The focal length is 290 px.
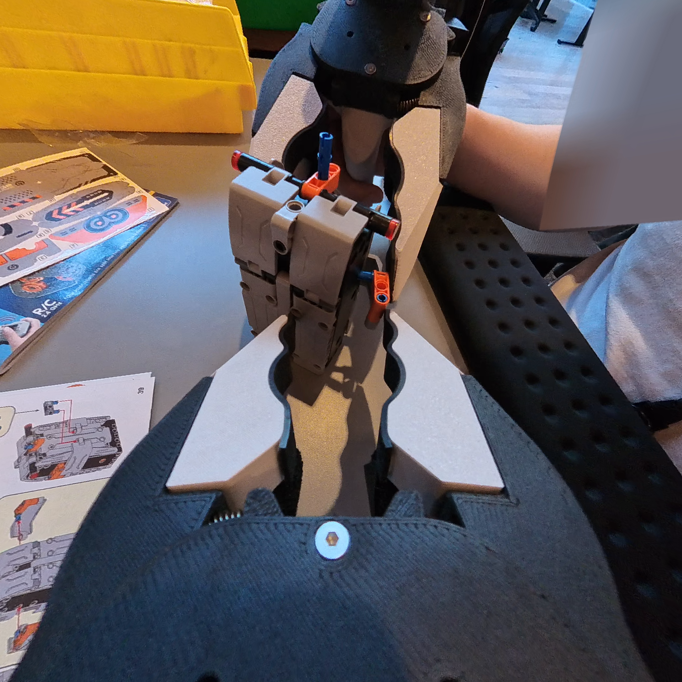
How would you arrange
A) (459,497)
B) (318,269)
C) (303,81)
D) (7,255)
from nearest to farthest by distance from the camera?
(459,497) < (318,269) < (303,81) < (7,255)

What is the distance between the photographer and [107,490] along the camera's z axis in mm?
62

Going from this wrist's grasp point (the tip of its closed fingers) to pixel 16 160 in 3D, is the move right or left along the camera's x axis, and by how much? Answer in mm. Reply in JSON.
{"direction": "left", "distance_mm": 300}

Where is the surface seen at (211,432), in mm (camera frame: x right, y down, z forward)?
(-34, 24, 74)

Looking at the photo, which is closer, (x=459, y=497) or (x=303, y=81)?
(x=459, y=497)

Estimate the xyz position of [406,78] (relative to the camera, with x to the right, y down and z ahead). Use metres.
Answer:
(0.034, -0.134, 0.147)

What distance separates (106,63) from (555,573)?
1.425 feet

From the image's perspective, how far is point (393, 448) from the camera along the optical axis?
70 millimetres

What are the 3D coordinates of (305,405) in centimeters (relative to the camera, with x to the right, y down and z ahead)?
(-2.3, 4.2, 18.7)

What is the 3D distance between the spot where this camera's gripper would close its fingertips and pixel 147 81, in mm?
323

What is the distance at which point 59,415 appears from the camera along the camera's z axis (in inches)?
6.45

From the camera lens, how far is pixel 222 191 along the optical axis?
282mm

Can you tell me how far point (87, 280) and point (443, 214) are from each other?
304mm

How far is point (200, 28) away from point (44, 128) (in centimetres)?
18.5

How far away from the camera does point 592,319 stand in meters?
0.26

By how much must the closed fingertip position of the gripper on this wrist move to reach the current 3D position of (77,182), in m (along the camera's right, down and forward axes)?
(-0.237, -0.129, 0.106)

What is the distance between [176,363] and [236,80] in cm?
29.4

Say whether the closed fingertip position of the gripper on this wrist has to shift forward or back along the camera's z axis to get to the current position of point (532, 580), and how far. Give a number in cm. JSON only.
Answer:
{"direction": "back", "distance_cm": 10.8}

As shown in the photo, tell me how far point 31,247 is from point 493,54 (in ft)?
4.68

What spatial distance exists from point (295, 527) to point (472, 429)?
4.9 cm

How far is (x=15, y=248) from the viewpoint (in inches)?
8.42

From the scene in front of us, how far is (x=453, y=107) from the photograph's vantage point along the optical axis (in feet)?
0.49

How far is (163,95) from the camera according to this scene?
0.941 ft

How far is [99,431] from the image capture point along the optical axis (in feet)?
0.53

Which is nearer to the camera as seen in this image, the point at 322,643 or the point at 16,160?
the point at 322,643

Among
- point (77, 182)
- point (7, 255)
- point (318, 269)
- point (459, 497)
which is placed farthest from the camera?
point (77, 182)

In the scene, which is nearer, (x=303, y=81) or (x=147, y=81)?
(x=303, y=81)
